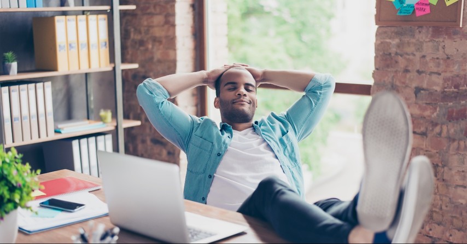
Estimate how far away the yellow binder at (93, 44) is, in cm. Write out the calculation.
Edges: (92, 14), (94, 68)
Actual size ~ 31.7 cm
Size in pixels = sqrt((94 - 92)**2 + (68 - 14)**2) = 54 px
Focal length ~ 550 px
Depth = focal length * actual size / size in pixels = 550 * 31.7 / 54 = 322.9 cm
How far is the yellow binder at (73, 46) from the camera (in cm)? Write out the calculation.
Edges: (70, 15), (73, 70)
Actual size ~ 31.6 cm
Size in pixels = sqrt((73 - 70)**2 + (70 - 15)**2) = 55 px
Depth = focal length * actual size / size in pixels = 550 * 31.6 / 55 = 316.0 cm
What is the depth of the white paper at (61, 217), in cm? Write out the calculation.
Edges: (17, 225), (107, 204)
Actual size ~ 27.6 cm
Size in pixels = sqrt((107 - 17)**2 + (225 - 204)**2) = 92 px
Depth = focal length * actual size / size in pixels = 550 * 27.6 / 92 = 165.0 cm
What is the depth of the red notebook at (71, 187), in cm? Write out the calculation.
Edges: (34, 197), (101, 187)
Actual size ~ 24.1 cm
Size in pixels = sqrt((101 - 34)**2 + (197 - 187)**2) = 68 px
Depth = focal length * actual size / size in pixels = 550 * 24.1 / 68 = 194.9 cm
